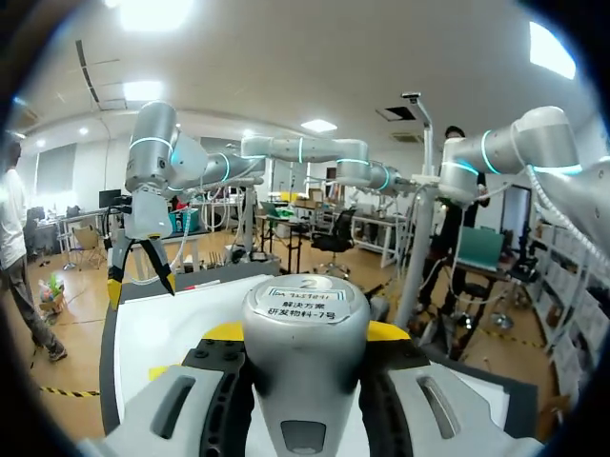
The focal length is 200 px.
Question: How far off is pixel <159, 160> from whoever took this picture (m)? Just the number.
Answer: 0.262

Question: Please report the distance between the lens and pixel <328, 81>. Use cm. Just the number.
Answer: 209.6

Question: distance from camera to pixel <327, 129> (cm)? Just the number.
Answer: 405.5

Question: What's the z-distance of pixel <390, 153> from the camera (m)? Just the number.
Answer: 4.521

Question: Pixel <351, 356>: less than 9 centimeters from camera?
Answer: Yes

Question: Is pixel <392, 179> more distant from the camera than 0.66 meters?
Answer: Yes

